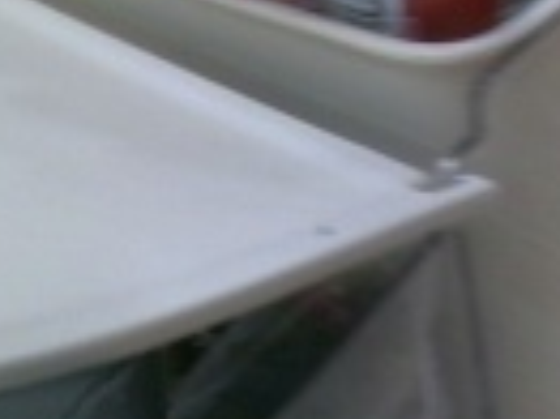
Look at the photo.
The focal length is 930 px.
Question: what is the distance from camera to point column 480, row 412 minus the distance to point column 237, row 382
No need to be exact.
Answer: 3 centimeters

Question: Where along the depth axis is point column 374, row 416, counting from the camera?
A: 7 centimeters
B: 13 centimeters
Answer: B

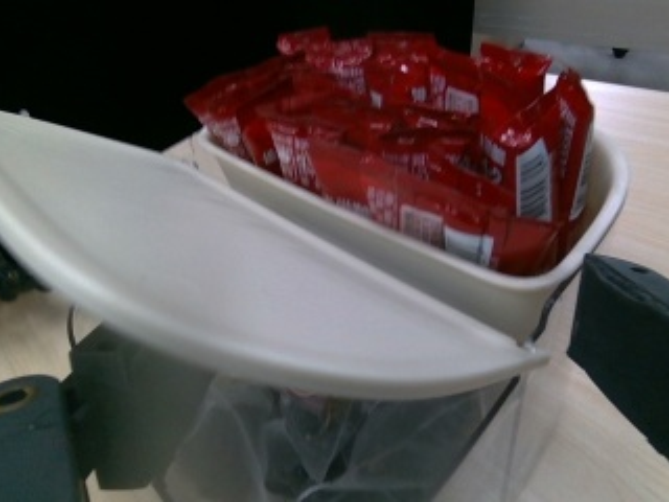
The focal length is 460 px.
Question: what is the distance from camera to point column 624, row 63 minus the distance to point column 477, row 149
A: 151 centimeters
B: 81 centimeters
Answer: A

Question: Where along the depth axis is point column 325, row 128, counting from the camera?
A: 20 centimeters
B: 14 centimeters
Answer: B

